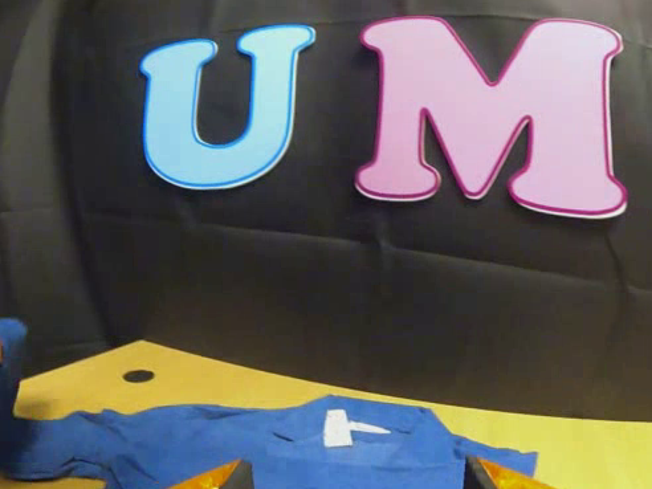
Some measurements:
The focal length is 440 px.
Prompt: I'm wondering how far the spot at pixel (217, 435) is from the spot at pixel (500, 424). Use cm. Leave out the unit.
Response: 37.9

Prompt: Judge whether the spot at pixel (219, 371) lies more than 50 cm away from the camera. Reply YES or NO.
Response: YES

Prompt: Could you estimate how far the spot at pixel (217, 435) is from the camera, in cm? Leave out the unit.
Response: 45.3

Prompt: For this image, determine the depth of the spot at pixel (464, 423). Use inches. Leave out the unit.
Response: 20.2

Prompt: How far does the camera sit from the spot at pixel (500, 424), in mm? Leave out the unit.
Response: 501

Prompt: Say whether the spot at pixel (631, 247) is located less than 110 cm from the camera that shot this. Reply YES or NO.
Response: YES

